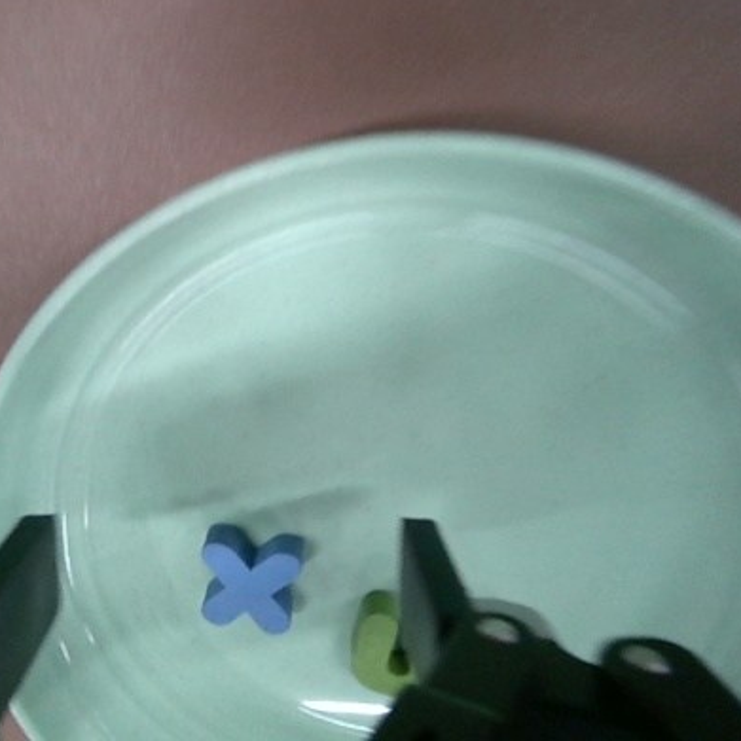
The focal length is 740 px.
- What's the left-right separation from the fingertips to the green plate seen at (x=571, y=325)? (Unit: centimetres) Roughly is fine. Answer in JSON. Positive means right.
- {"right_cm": 7}
